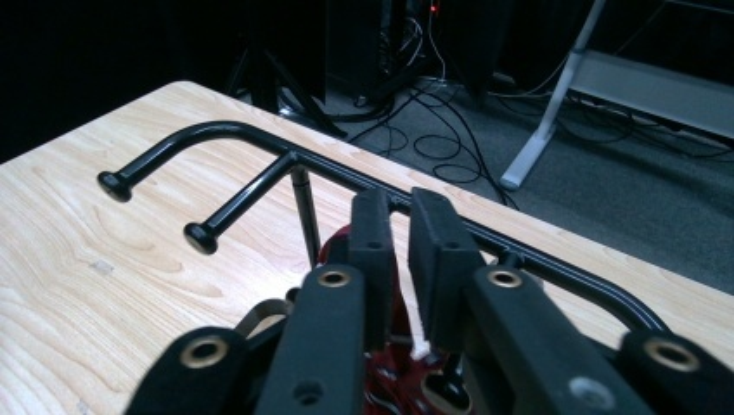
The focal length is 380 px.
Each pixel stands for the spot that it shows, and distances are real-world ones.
The Euclidean distance from the spot at pixel (303, 185) to the spot at pixel (606, 80) measures 148 centimetres.
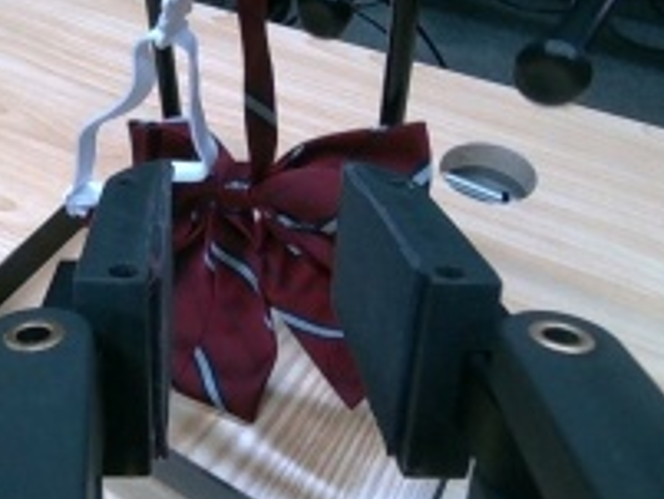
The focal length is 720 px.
The Euclidean distance from the spot at pixel (292, 41) to the spot at pixel (626, 64) measures 135 centimetres.
